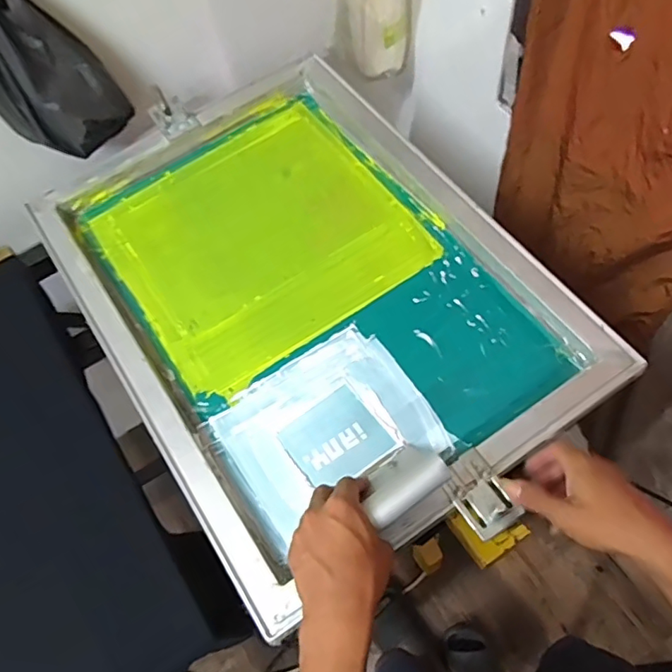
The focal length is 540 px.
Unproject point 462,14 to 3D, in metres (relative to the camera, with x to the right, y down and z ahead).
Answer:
(0.198, -0.483, 0.898)

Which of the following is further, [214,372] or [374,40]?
[374,40]

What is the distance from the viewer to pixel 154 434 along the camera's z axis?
58.2 cm

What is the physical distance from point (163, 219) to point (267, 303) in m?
0.21

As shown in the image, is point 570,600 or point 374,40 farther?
point 570,600

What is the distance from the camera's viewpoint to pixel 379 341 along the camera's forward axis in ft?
2.06

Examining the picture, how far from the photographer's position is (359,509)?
1.344 feet

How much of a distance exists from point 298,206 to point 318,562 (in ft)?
1.64

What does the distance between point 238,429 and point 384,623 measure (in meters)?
0.81

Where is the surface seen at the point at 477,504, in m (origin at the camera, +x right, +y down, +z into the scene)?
(0.136, 0.163, 0.487)

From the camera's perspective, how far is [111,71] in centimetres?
87.2

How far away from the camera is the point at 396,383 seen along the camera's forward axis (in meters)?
0.60

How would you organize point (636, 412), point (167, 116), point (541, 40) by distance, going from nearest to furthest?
point (541, 40) < point (167, 116) < point (636, 412)

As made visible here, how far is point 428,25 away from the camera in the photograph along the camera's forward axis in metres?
0.98

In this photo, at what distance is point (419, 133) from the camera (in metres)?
1.19

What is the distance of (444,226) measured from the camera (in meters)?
0.70

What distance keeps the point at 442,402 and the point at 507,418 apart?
7.2 cm

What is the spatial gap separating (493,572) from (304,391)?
0.91 m

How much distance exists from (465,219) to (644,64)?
10.62 inches

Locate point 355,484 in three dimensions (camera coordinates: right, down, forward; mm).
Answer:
(17, 131, 451)

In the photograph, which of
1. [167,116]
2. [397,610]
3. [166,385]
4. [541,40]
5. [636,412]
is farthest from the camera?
[397,610]

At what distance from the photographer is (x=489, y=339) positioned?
60.9 cm

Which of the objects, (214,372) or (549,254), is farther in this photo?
(549,254)
